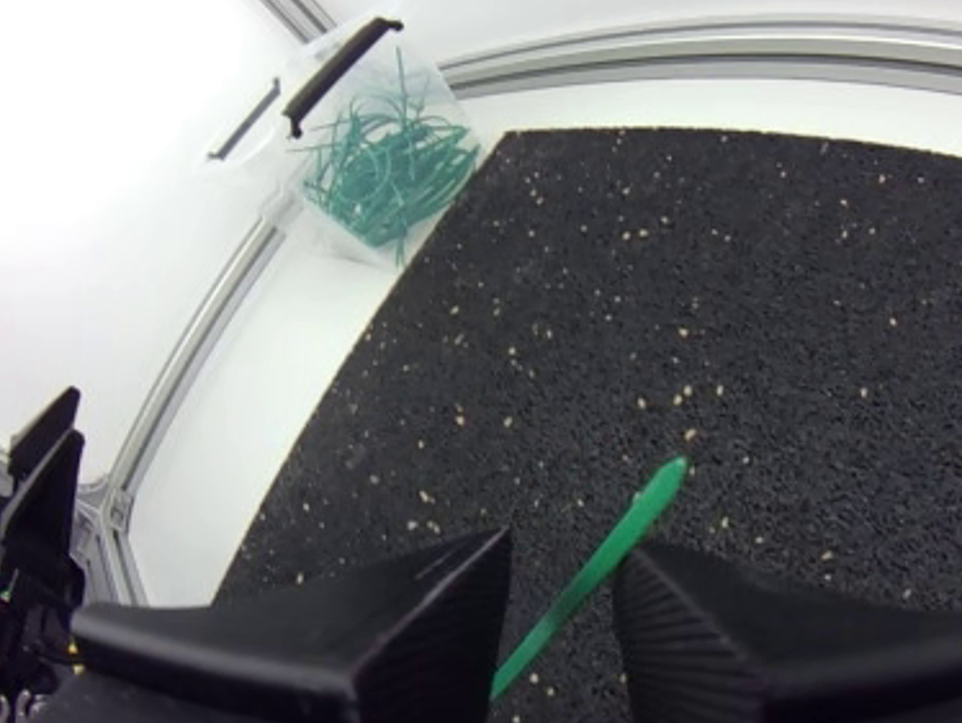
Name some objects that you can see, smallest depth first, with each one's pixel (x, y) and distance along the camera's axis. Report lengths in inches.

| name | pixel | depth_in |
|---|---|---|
| clear plastic bin | [369, 137] | 16.5 |
| teal zip tie bundle | [389, 163] | 17.5 |

